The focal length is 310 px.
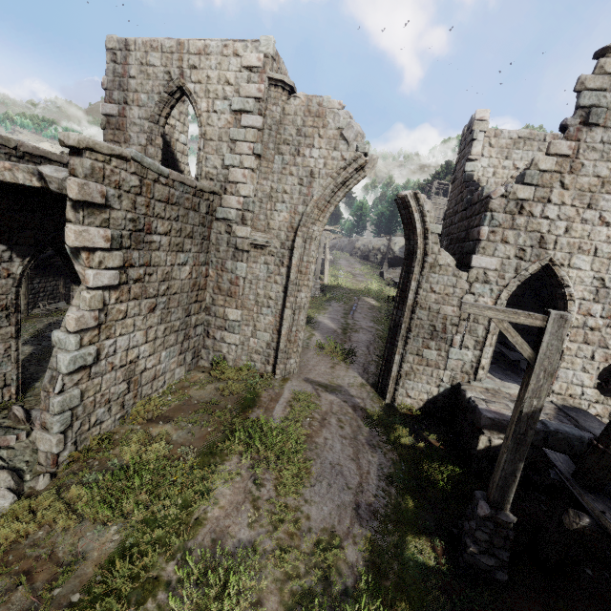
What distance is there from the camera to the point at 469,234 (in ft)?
33.4

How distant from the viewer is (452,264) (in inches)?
374

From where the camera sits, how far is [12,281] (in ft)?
25.4

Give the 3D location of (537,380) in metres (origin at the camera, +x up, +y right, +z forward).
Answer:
(-1.20, 3.73, 4.91)

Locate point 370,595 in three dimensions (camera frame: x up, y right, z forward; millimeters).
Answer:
(-4553, 1028, 4801)

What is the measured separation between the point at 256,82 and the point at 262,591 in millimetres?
12273

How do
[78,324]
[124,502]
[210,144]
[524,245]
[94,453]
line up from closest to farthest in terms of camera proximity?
[124,502] → [78,324] → [94,453] → [524,245] → [210,144]

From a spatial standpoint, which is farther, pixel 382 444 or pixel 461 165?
pixel 461 165

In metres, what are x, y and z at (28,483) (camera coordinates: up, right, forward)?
(-3.49, -5.43, 5.98)

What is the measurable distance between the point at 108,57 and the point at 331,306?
15494 mm

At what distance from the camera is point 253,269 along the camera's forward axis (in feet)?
34.6

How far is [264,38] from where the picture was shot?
9164 mm

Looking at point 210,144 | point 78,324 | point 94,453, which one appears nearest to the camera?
point 78,324

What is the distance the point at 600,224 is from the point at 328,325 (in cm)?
1121

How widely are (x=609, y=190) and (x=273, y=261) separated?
9.77m

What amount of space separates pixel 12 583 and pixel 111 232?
5966mm

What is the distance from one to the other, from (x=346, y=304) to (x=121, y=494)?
1737 cm

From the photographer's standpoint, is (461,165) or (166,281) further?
(461,165)

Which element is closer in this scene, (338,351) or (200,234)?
(200,234)

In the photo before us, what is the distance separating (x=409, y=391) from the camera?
1025 centimetres

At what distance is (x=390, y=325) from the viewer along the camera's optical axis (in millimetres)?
10305

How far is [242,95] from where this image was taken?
31.2 feet

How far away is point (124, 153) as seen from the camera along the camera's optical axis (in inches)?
254
